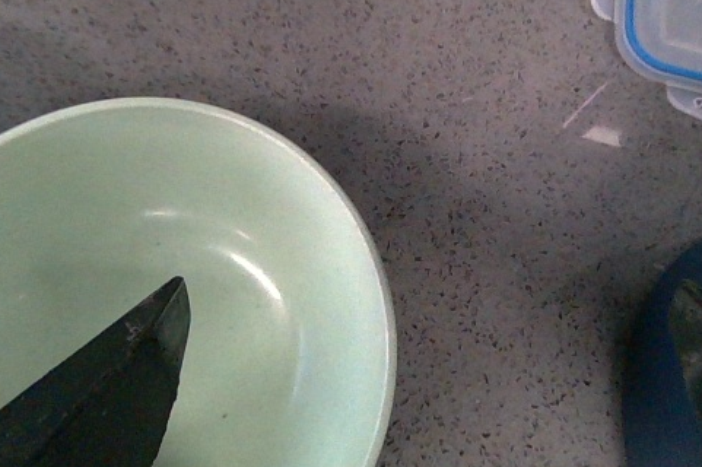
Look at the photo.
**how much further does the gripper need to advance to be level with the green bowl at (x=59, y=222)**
65 mm

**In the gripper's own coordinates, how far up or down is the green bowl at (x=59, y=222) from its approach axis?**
32 mm down

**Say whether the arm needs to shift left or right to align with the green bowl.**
Left

